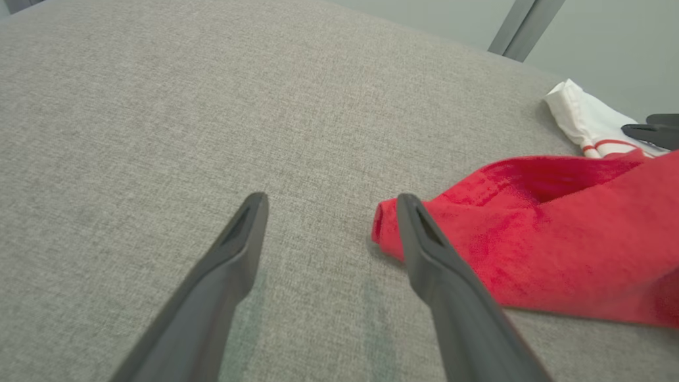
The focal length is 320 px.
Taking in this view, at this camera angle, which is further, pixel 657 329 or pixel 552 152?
pixel 552 152

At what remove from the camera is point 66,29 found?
0.700 feet

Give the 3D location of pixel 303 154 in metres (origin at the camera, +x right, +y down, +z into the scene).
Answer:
(-0.019, -0.020, 0.174)

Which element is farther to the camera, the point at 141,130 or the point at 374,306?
the point at 141,130

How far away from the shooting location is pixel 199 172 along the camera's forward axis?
0.153 m

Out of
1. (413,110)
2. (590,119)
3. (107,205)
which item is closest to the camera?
(107,205)

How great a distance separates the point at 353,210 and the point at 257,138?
0.067 m

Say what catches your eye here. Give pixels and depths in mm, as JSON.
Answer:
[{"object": "red cloth", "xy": [592, 250], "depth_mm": 135}]

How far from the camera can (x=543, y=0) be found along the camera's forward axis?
54.5 centimetres

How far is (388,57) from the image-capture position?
10.58 inches

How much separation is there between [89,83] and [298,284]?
0.172m

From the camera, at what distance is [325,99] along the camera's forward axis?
209 millimetres

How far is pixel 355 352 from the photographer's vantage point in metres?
0.121

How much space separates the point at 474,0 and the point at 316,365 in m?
0.640

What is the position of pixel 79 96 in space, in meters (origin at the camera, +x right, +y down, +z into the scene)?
(-0.146, -0.053, 0.169)

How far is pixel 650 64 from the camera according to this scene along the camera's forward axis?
572 mm

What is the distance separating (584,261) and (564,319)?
31mm

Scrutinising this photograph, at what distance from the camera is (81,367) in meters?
0.099
